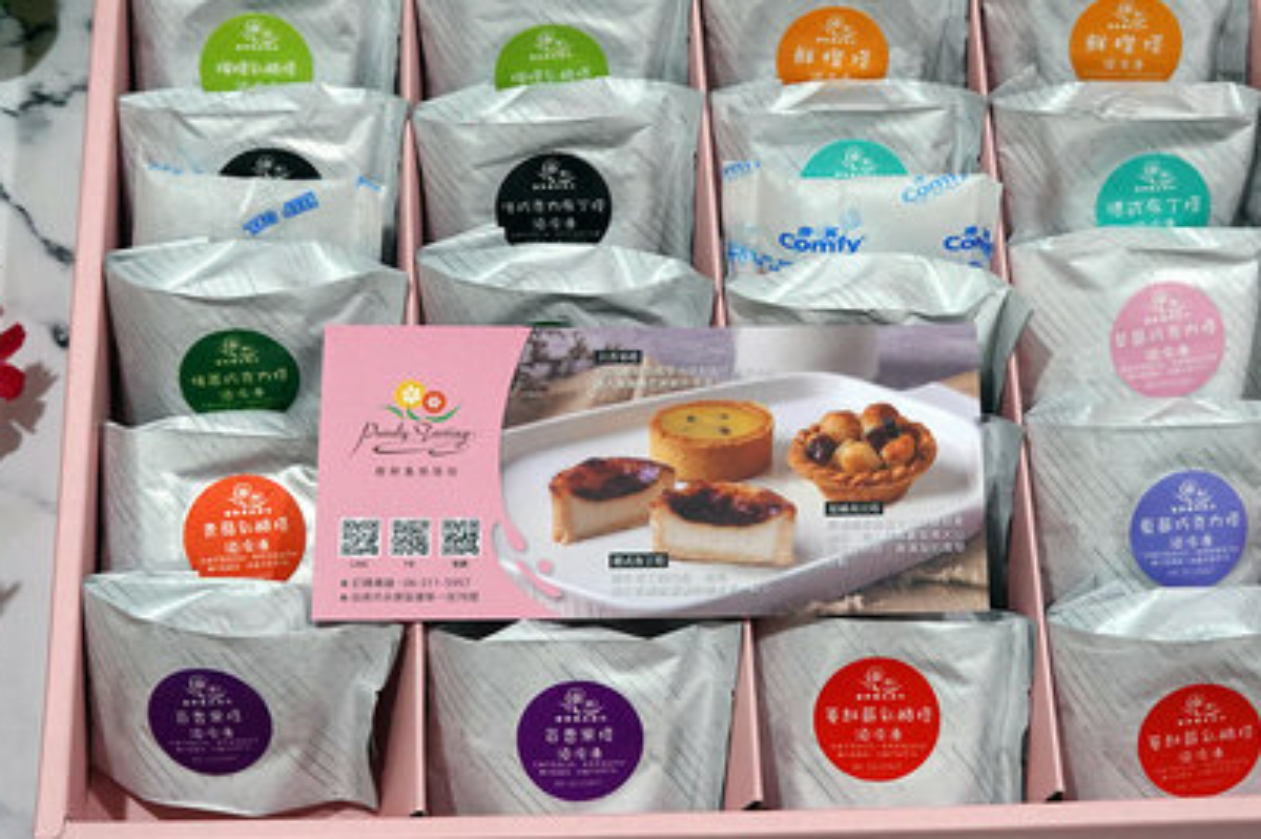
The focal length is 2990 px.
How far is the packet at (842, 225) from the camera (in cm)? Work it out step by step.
Opposite edges: (721, 218), (1000, 218)
Actual size ≈ 9.4 cm
Apparent size = 1000 - 721 = 279 px
Distance from the camera = focal length × actual size / apparent size = 2990 × 9.4 / 279 = 100.7 cm
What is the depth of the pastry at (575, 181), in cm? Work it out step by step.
Opposite edges: (416, 152), (697, 172)
Actual size ≈ 9.6 cm
Apparent size = √((697 - 416)² + (172 - 152)²) = 282 px
Distance from the camera = focal length × actual size / apparent size = 2990 × 9.6 / 282 = 101.8 cm
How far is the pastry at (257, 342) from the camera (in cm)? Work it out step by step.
Opposite edges: (109, 321), (406, 312)
Actual size ≈ 10.0 cm
Apparent size = √((406 - 109)² + (321 - 312)²) = 297 px
Distance from the camera = focal length × actual size / apparent size = 2990 × 10.0 / 297 = 100.7 cm
